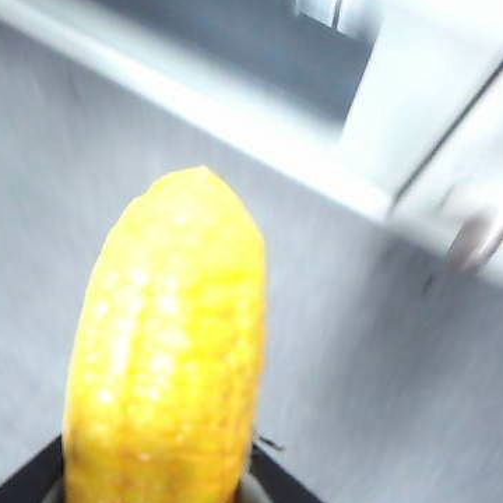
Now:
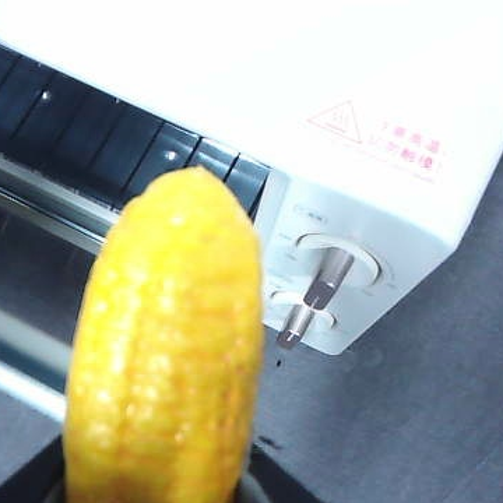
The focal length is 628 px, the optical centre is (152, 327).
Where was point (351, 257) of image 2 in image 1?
out of view
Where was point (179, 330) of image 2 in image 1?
moved
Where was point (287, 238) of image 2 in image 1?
[502, 118]
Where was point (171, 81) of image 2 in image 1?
out of view
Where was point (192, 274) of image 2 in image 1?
moved
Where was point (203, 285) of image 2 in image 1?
moved
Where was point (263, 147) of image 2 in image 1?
out of view
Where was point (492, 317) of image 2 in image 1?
out of view
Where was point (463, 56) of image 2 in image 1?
out of view
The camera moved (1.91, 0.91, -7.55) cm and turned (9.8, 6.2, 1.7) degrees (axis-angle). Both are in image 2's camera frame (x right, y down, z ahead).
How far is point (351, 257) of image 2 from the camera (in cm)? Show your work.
In image 1: out of view, so can't triangulate
Estimated depth ≈ 25.5 cm
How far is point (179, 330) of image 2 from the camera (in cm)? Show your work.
In image 1: it moved, so can't triangulate
Estimated depth ≈ 9.6 cm
